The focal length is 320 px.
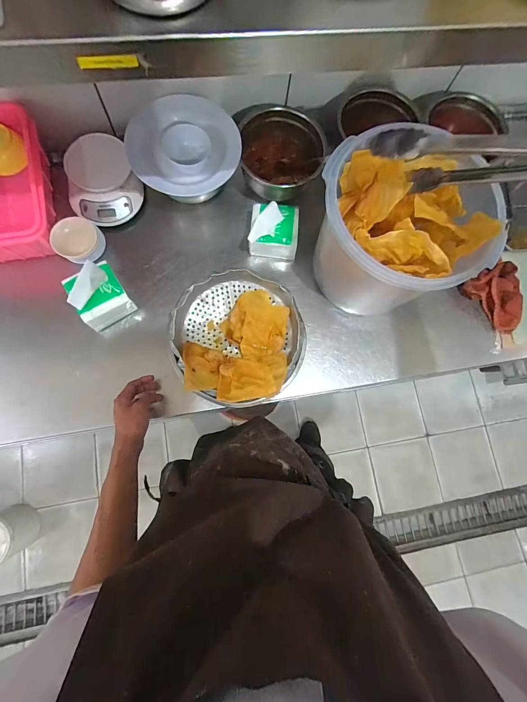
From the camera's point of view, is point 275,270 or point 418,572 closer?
point 275,270

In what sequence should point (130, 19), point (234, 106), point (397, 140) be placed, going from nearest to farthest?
point (130, 19)
point (397, 140)
point (234, 106)

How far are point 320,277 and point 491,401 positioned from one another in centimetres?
139.0

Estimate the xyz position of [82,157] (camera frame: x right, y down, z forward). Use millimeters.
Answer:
(-382, -406, 678)

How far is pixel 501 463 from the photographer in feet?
5.074

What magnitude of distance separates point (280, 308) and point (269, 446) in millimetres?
270

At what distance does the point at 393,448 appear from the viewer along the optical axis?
57.63 inches

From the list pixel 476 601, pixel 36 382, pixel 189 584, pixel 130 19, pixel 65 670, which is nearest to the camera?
pixel 65 670

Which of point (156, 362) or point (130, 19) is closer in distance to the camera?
point (130, 19)

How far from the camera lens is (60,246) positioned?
64.1cm

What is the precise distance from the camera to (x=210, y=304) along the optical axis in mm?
655

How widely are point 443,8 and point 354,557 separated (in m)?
0.620

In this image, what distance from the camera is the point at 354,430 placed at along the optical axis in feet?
4.986

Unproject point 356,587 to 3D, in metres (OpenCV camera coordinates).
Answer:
(0.070, 0.178, 0.242)

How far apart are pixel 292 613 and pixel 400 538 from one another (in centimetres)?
154.4

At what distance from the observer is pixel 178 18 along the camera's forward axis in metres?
0.331

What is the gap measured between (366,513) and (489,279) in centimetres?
57.2

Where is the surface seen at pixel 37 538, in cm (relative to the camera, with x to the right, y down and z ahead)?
(-94.4, 78.4, 134.6)

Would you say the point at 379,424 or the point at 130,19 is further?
the point at 379,424

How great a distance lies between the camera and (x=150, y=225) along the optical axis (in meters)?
0.757

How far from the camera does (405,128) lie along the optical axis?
1.374ft

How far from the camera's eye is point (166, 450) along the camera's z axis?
143.0cm

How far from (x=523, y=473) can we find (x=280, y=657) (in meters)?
1.904
